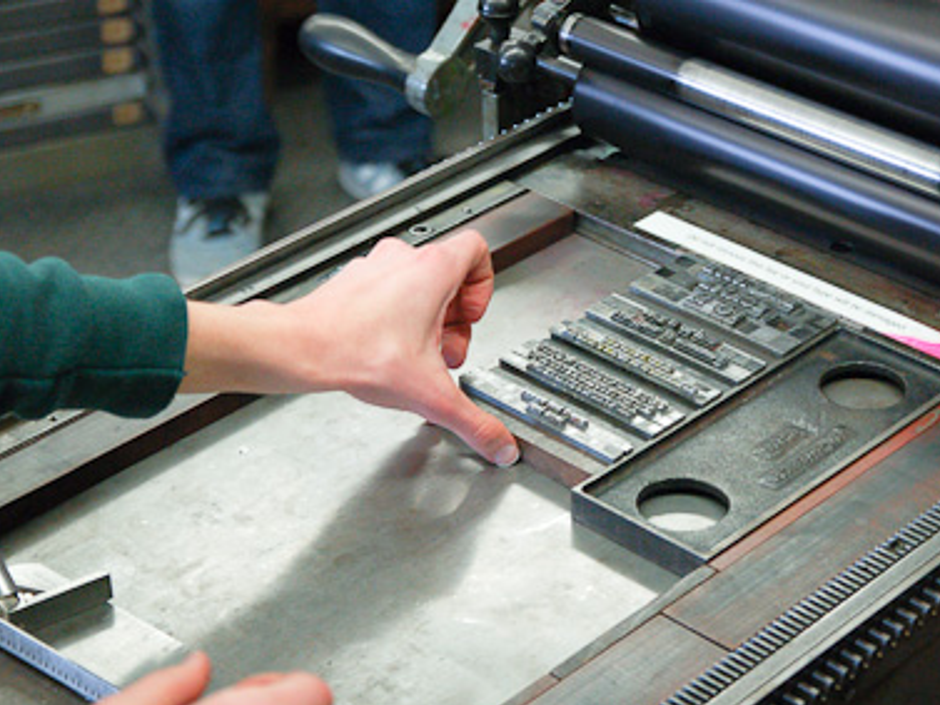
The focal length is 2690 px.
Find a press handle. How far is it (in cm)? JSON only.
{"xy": [355, 51], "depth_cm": 200.8}
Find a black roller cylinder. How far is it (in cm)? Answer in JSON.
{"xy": [868, 215], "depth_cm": 182.3}
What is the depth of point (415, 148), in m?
2.980
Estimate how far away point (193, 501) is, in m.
1.703
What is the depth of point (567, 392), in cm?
175.5
